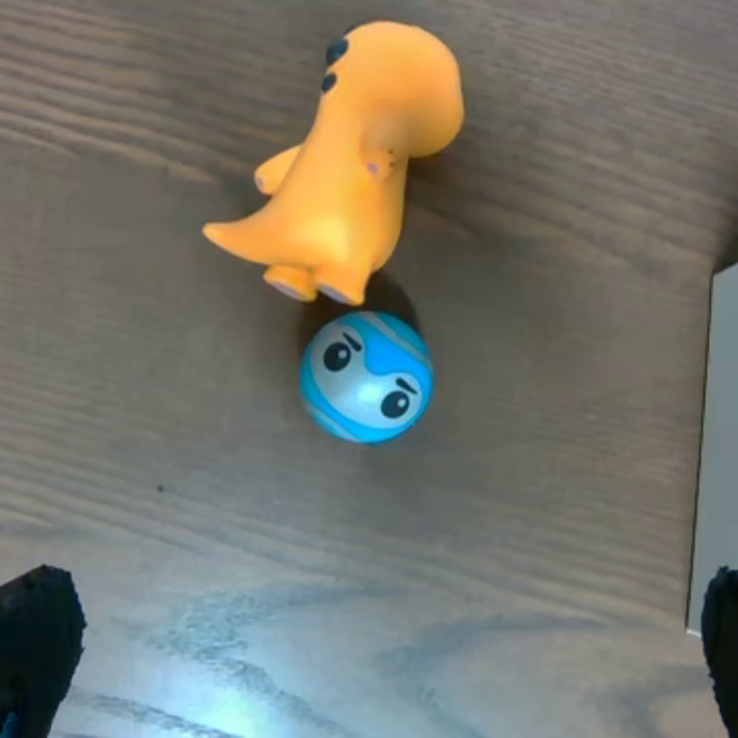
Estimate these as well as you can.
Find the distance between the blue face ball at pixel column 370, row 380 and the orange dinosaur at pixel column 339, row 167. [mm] 93 mm
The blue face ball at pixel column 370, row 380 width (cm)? 5.6 cm
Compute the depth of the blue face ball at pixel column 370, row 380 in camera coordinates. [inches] 10.7 in
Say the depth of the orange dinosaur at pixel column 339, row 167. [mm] 284 mm
